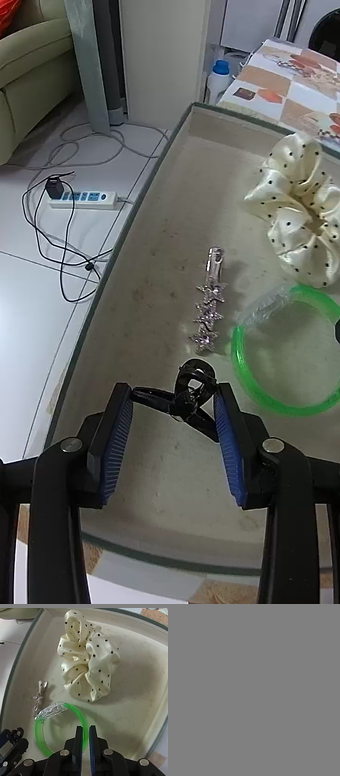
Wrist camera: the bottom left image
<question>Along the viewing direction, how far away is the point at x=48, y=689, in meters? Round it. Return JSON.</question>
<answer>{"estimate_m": 0.17}</answer>
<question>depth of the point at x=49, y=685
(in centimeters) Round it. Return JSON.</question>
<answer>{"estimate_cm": 17}</answer>
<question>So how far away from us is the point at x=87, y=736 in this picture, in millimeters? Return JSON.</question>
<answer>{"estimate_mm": 130}</answer>
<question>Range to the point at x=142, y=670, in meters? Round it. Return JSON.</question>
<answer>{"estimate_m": 0.13}</answer>
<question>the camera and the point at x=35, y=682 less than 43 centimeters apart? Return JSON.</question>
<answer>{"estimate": true}</answer>
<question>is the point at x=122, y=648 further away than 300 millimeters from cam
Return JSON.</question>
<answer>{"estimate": false}</answer>
